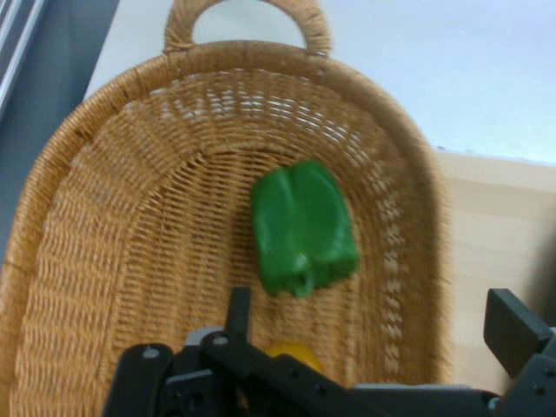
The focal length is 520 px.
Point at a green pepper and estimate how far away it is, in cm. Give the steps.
Location: (302, 228)
Edges: (286, 166), (315, 289)
Apparent size = √((315 − 286)² + (289 − 166)²) = 126 px
Actual size ≈ 8.1 cm
Distance = focal length × actual size / apparent size = 520 × 8.1 / 126 = 33.4 cm
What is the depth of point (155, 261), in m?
0.381
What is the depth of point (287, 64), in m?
0.356
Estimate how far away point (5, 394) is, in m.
0.311
